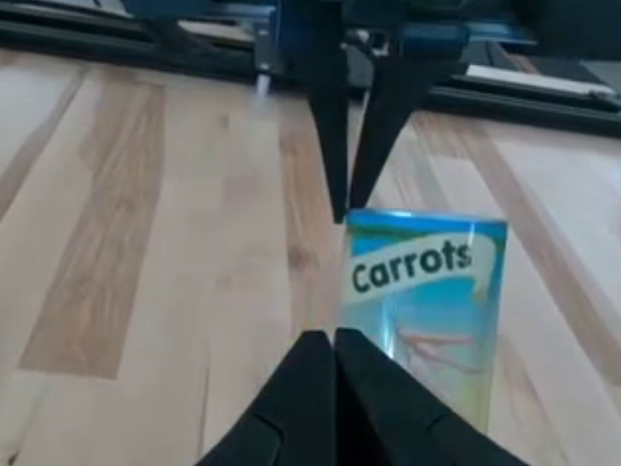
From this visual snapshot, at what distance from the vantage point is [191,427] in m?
0.284

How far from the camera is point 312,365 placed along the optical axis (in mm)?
88

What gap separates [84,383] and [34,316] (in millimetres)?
55

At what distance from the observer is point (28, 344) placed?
1.000ft

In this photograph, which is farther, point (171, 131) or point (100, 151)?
point (171, 131)

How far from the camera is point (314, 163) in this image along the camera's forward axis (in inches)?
20.82

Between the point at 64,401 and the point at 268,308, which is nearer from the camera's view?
the point at 64,401

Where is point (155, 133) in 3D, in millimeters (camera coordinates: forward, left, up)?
(520, 127, 80)

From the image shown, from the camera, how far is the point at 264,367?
0.326 m

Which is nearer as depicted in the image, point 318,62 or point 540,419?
point 318,62

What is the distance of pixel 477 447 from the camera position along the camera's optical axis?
0.068 m

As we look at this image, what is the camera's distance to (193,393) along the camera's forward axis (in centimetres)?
30.0

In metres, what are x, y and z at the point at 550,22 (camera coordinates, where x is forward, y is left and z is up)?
(0.236, -0.083, 0.074)

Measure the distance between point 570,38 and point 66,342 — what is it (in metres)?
0.256

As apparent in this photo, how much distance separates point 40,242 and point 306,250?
16.5 cm

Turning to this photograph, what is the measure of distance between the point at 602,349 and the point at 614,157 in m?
0.333

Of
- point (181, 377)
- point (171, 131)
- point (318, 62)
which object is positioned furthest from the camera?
point (171, 131)

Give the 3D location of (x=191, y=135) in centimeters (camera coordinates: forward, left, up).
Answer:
(52.9, 10.0, 8.0)

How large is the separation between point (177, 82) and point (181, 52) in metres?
0.038

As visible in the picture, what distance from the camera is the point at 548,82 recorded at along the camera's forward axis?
0.799 meters

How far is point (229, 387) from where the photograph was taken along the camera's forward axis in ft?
1.012

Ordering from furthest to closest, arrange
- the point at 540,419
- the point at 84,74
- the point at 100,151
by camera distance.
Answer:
the point at 84,74, the point at 100,151, the point at 540,419

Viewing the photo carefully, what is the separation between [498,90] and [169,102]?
368 mm
